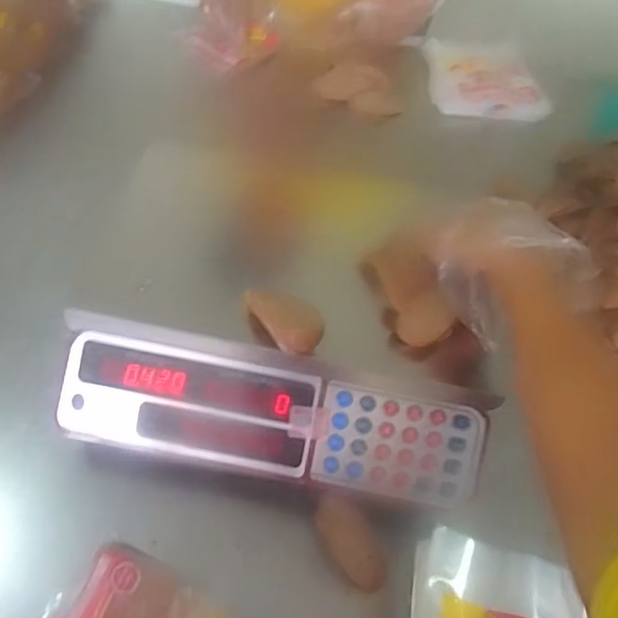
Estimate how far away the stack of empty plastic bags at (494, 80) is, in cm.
90.6
